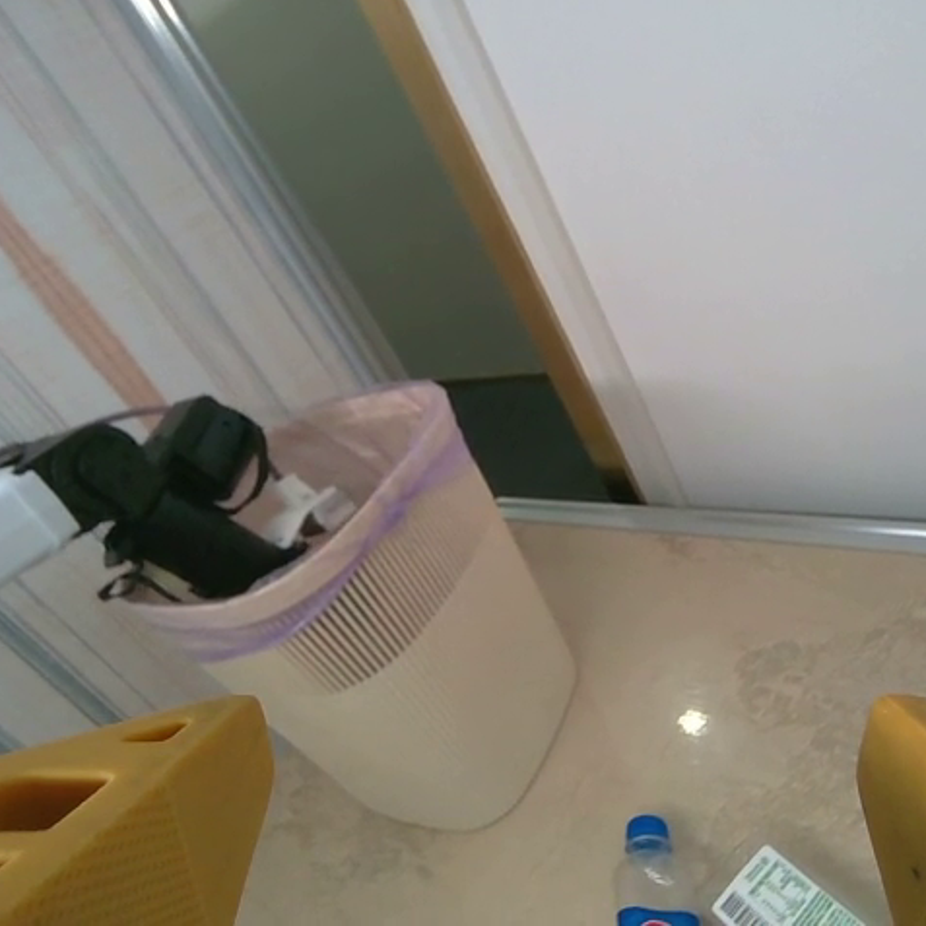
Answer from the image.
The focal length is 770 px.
How far is the white label at column 767, row 895 laterally from where the fingertips are? Reply in plain English. Answer: The lateral offset of the white label at column 767, row 895 from the gripper fingertips is 12.1 cm right.
Going by the picture from the wrist, should the gripper shift up or shift down to point at the white label at column 767, row 895? Reply in plain English. Answer: To point right at the white label at column 767, row 895, the image-frame shift for the gripper is down.
Along the tool's pointing axis, how far past the tip is the white label at column 767, row 895? Reply in plain English. Answer: The along-axis distance from the fingertips to the white label at column 767, row 895 works out to 21.8 cm.
